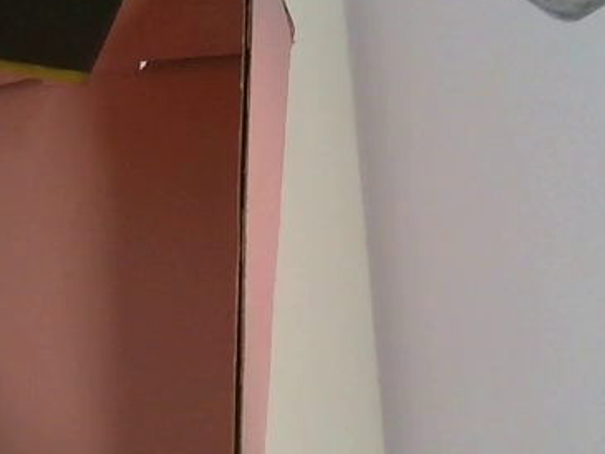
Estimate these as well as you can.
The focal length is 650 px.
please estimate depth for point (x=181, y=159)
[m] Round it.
0.15 meters.
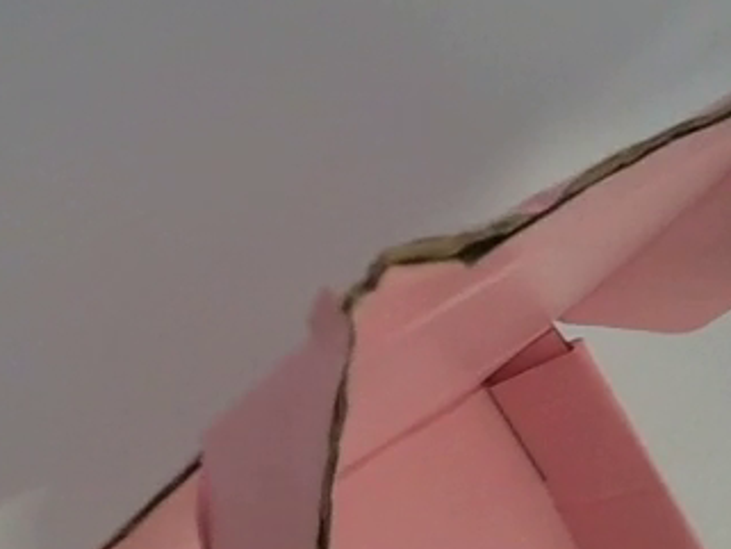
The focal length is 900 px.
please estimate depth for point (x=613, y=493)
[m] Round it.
0.27 meters.
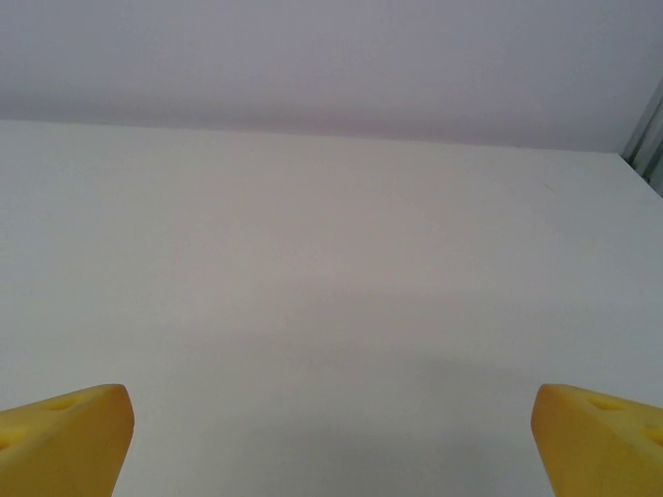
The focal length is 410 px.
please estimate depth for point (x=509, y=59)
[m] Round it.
0.41 meters.
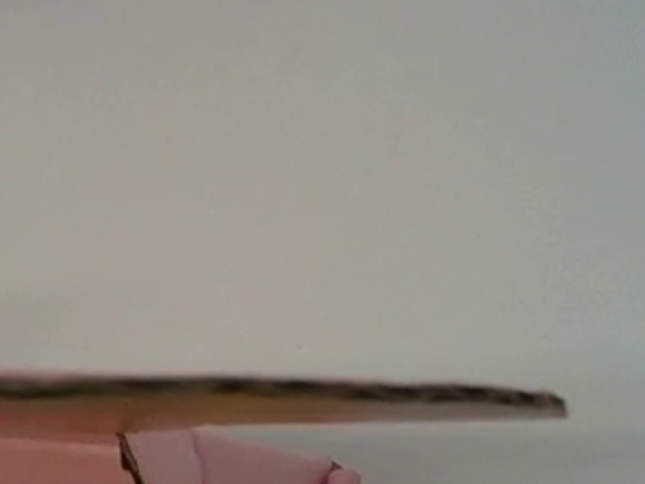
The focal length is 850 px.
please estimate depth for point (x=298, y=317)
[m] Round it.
0.24 meters.
